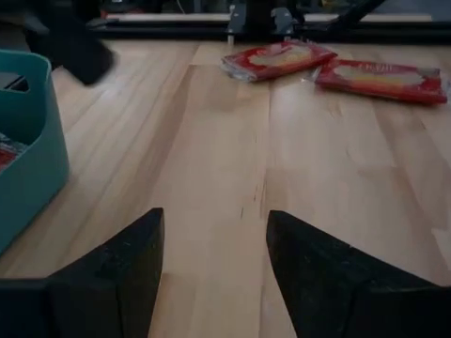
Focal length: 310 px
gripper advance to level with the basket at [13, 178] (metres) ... 0.124
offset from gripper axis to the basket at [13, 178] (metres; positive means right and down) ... (-0.151, 0.030)
